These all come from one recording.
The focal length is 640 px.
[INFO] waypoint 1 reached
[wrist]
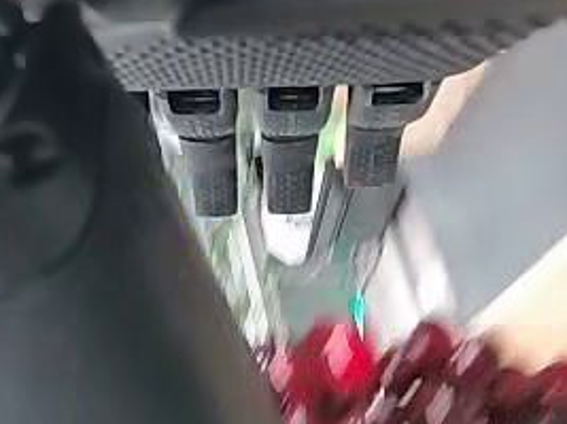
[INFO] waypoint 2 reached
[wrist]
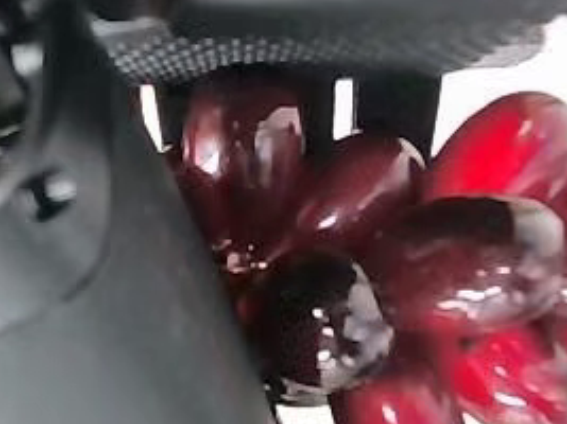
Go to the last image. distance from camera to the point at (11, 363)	57 mm.
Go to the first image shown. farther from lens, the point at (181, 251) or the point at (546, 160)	The point at (546, 160).
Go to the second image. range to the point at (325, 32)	71 mm.
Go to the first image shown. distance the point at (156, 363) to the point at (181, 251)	13 mm.
